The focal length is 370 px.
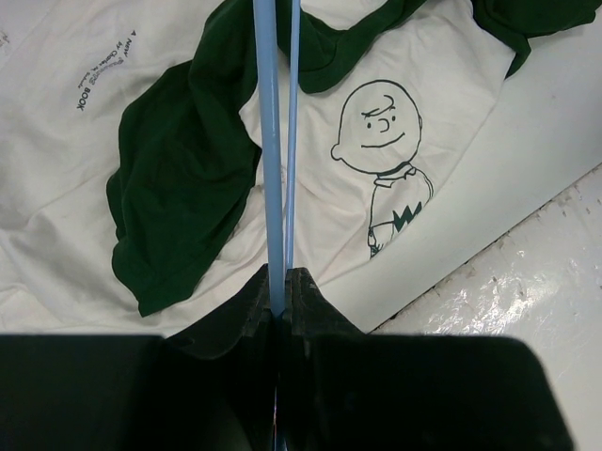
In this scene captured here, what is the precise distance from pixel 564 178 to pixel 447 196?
0.143m

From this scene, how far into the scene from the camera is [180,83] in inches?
11.94

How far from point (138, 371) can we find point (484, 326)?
0.428m

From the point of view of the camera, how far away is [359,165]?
0.359 metres

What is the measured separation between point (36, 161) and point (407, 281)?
1.217 ft

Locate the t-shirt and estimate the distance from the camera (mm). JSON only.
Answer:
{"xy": [442, 103], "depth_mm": 368}

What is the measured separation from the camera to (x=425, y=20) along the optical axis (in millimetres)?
352

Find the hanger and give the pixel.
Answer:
(271, 141)

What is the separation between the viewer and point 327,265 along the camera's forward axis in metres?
0.341

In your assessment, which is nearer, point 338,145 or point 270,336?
point 270,336

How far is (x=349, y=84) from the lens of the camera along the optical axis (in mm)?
335

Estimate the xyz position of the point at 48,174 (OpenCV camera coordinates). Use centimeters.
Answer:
(-22.4, -5.1, 32.8)

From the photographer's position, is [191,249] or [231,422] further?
[191,249]

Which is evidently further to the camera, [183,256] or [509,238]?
[509,238]

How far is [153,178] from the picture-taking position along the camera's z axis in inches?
11.86

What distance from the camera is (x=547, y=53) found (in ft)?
1.301

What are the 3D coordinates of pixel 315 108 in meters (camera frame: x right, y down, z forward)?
(0.017, -0.110, 0.329)

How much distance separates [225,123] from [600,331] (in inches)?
18.35

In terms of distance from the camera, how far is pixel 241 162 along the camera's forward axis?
0.314 meters
